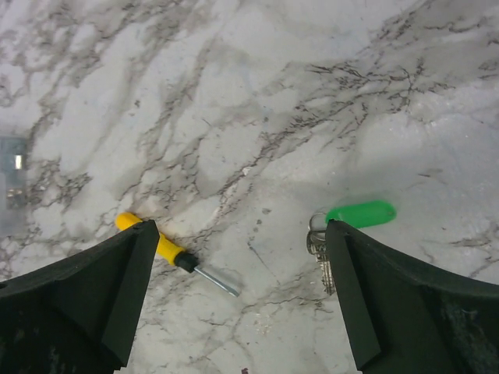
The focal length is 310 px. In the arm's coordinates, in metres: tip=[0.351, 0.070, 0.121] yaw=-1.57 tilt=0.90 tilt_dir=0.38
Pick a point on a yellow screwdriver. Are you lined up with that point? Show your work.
Yellow screwdriver: pixel (175, 255)
Spot straight below the gripper: (301, 206)
Gap right in the image ≈ -0.115 m
Gap up in the image ≈ -0.047 m
Image right, in the arm's axes = (cos(yaw), sin(yaw)) = (cos(-1.57), sin(-1.57)) = (0.001, -1.000)
Image up, in the arm's axes = (-sin(yaw), cos(yaw)) = (1.000, 0.001)
Move = gap right × image right + gap up × image up = -0.115 × (0.001, -1.000) + (-0.047) × (1.000, 0.001) = (-0.047, 0.115) m
Target = tip + move = (0.351, 0.070) + (-0.047, 0.115) = (0.304, 0.185) m
Distance to move = √((-0.047)² + 0.115²) = 0.124 m
Lined up (within 0.02 m)? 0.124 ≥ 0.02, so no
